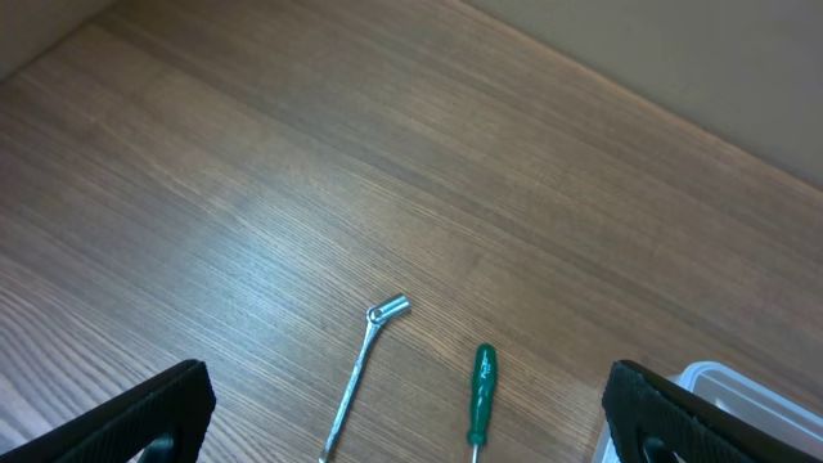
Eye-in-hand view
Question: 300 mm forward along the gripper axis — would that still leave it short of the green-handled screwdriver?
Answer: no

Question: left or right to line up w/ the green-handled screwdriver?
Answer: right

